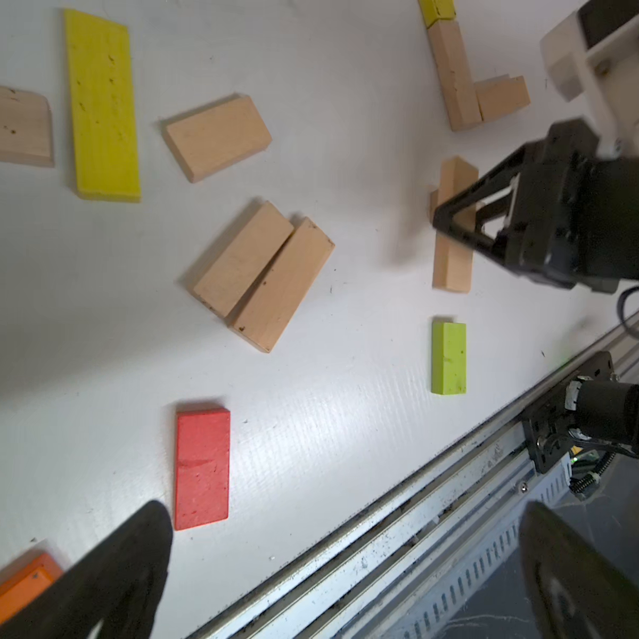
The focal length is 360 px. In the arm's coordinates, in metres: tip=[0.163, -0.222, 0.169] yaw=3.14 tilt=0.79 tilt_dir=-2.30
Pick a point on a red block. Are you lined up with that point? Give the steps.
Red block: at (204, 427)
Spot straight below the gripper: (217, 429)
Offset right in the picture ≈ -0.007 m
Offset up in the picture ≈ 0.001 m
Picture right, in the arm's axes = (cos(yaw), sin(yaw)) = (cos(3.14), sin(3.14)) = (-1.000, 0.002)
Picture up, in the arm's axes = (-sin(yaw), cos(yaw)) = (-0.002, -1.000)
Move = offset right × picture right + offset up × picture up = -0.007 × (-1.000, 0.002) + 0.001 × (-0.002, -1.000) = (0.007, -0.001) m
Target = tip + move = (0.163, -0.222) + (0.007, -0.001) = (0.170, -0.223) m
Distance to move = √(0.007² + (-0.001)²) = 0.007 m
Lined up (within 0.02 m)? 0.007 < 0.02, so yes
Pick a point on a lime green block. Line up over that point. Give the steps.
Lime green block: at (449, 334)
Spot straight below the gripper: (217, 429)
Offset right in the picture ≈ 0.194 m
Offset up in the picture ≈ 0.055 m
Picture right, in the arm's axes = (cos(yaw), sin(yaw)) = (cos(3.14), sin(3.14)) = (-1.000, 0.002)
Picture up, in the arm's axes = (-sin(yaw), cos(yaw)) = (-0.002, -1.000)
Move = offset right × picture right + offset up × picture up = 0.194 × (-1.000, 0.002) + 0.055 × (-0.002, -1.000) = (-0.194, -0.055) m
Target = tip + move = (0.163, -0.222) + (-0.194, -0.055) = (-0.031, -0.277) m
Distance to move = √((-0.194)² + (-0.055)²) = 0.202 m
Lined up already (within 0.02 m)? 0.202 ≥ 0.02, so no
